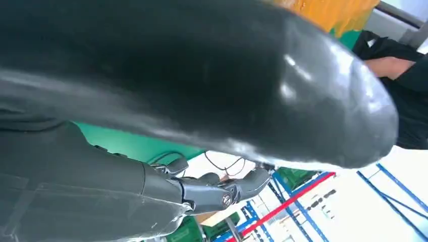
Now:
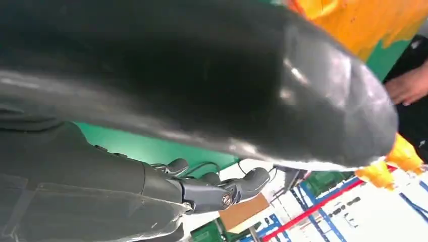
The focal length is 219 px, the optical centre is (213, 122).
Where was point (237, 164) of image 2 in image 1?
[204, 154]
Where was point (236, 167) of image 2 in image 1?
[203, 157]
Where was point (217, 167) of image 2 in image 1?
[183, 157]
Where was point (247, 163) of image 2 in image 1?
[214, 153]
